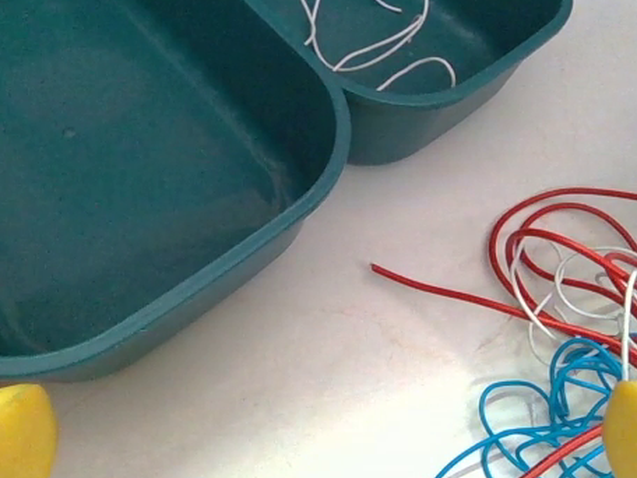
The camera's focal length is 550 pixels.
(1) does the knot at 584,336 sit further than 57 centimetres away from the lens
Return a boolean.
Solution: False
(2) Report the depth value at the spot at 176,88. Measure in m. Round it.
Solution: Close to 0.27 metres.
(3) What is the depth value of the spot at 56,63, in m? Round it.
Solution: Close to 0.27 metres.
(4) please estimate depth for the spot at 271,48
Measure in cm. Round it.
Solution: The spot at 271,48 sits about 22 centimetres away.
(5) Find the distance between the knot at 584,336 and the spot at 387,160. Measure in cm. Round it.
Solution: approx 12 centimetres
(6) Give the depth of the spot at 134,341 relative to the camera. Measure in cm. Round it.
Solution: Somewhere near 17 centimetres.
